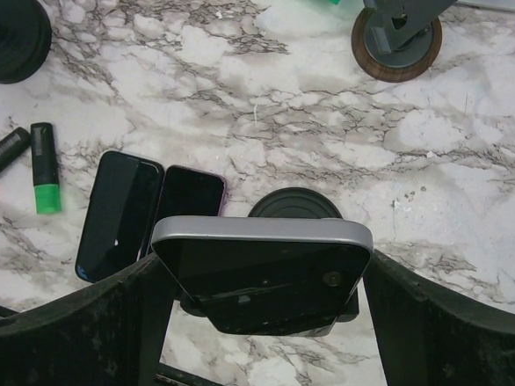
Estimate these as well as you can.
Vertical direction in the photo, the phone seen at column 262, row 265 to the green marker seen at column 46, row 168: up.
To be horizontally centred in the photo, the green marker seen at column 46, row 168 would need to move right.
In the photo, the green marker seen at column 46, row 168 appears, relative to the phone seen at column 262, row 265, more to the left.
